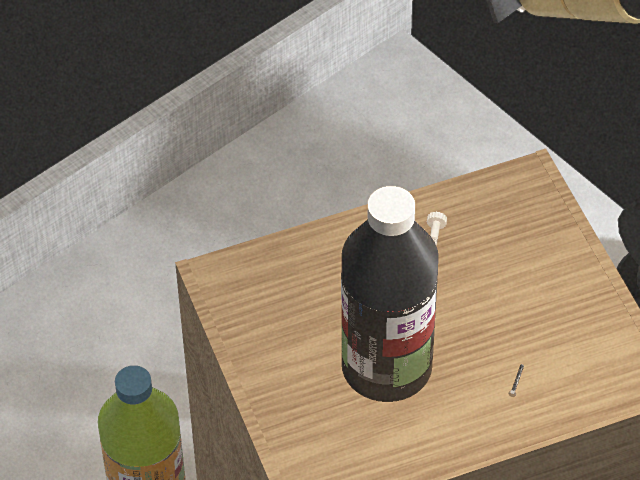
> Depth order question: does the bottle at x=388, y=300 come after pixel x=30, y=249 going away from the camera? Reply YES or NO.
NO
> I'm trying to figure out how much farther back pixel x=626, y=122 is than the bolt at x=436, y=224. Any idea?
roughly 185 cm
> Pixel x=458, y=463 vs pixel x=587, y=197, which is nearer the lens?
pixel x=458, y=463
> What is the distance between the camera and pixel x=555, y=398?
roughly 153 cm
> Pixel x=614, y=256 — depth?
roughly 213 cm
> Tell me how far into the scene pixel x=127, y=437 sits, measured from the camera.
roughly 184 cm
